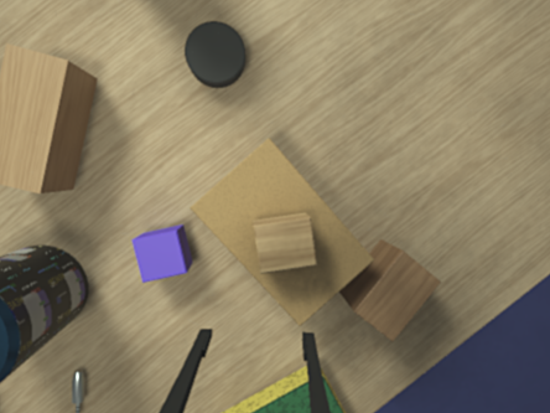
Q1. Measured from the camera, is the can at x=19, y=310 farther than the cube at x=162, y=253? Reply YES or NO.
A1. NO

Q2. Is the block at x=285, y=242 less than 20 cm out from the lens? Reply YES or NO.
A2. NO

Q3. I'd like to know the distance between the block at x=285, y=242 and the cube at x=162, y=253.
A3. Close to 10.9 cm.

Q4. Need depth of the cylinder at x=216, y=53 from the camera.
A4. The depth is 30.9 cm.

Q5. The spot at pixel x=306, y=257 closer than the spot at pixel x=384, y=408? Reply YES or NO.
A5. YES

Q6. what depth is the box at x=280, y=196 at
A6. Around 28.0 cm.

